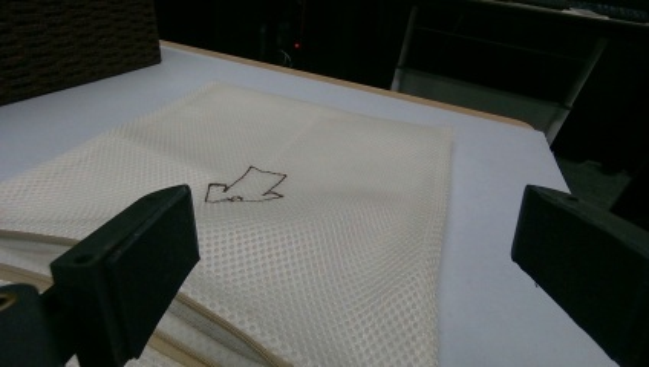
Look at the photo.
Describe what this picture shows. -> A dark gripper's two jaws are open over a cream mesh cloth with a small dark outline on it, lying on a white table.
I need to know which of the spot at column 352, row 315 and the spot at column 121, row 328 is farther from the camera. Use a full sentence. -> Between the spot at column 121, row 328 and the spot at column 352, row 315, the one that lies farther from the camera is the spot at column 352, row 315.
Find the distance between the spot at column 560, row 107 and the camera. Report lengths in centimeters. Use a full sentence. -> The spot at column 560, row 107 is at a depth of 134.5 centimeters.
Quick sanity check: the small dark drawing at column 247, row 185 more than 50 centimeters out from the camera? (yes/no) -> No
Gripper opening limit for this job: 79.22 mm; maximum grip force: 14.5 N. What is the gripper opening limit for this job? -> The gripper opening limit is 79.22 mm.
